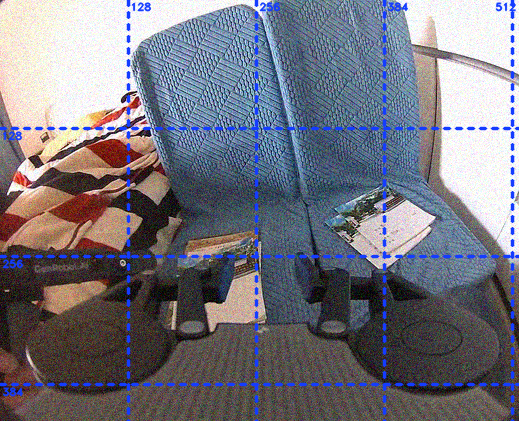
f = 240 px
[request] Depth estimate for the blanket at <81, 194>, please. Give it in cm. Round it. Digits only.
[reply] 50
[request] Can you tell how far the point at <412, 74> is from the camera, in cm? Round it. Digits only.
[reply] 44
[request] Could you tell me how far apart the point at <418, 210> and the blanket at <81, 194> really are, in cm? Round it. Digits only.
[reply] 85
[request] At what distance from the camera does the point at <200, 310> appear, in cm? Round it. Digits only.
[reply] 7
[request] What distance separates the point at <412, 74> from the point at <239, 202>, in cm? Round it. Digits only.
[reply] 57
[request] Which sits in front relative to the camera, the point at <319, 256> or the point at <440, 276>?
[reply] point at <440, 276>
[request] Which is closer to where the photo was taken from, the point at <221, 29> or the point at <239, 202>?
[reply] point at <221, 29>
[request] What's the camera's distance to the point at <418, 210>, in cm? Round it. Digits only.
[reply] 49
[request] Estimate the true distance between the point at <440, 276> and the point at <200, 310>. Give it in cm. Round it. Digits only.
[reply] 46
